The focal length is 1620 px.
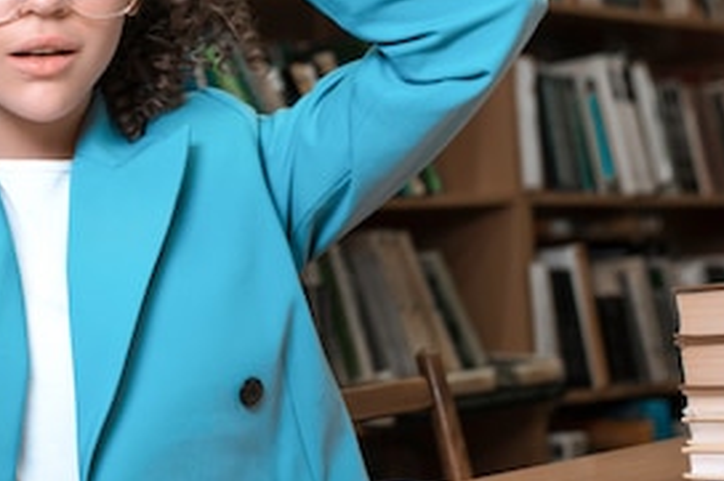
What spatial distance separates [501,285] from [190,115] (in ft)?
5.30

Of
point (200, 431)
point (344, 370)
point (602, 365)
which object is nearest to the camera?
point (200, 431)

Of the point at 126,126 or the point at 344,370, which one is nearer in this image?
the point at 126,126

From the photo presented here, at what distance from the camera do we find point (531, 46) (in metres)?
3.53

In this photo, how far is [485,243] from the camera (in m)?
3.06

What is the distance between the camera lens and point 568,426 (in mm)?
3384

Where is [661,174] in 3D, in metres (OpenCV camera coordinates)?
(0.63, -0.14, 3.50)

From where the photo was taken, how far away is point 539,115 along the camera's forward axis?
3208mm

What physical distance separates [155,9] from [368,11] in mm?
232

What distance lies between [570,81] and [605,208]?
16.5 inches

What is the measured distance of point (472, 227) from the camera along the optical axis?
3.08 m

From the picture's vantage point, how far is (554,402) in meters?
2.94

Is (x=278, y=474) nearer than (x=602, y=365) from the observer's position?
Yes

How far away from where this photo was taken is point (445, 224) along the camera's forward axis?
3.12 m

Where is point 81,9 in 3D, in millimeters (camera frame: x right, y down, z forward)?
(-233, -192, 1328)

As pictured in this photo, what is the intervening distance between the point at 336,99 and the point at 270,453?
331 mm

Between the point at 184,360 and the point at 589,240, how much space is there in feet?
7.82

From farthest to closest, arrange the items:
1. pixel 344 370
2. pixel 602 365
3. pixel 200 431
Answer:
pixel 602 365
pixel 344 370
pixel 200 431

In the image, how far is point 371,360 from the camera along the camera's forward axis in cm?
283

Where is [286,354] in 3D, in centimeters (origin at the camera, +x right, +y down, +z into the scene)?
(-7, 10, 140)

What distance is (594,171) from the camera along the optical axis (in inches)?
131

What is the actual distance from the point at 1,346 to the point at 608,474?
48 centimetres

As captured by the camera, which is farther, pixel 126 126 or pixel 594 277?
pixel 594 277
